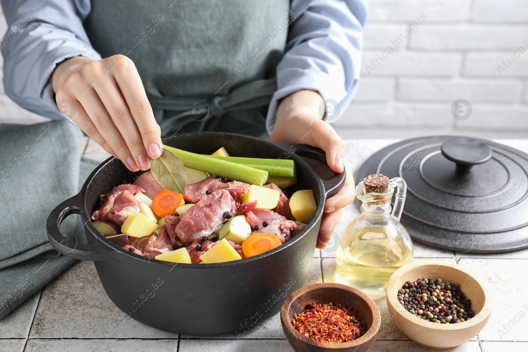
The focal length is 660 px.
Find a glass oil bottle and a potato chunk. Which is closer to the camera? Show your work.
Glass oil bottle: pixel (375, 240), depth ≈ 66.4 cm
Potato chunk: pixel (220, 253), depth ≈ 59.8 cm
Comparison: 59.8 < 66.4
Closer: potato chunk
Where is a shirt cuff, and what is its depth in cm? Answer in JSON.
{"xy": [311, 84], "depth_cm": 89.3}
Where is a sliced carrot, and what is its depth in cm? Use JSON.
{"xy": [259, 243], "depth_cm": 62.2}
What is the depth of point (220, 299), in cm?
57.9
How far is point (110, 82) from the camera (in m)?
0.645
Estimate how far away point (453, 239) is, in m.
0.731
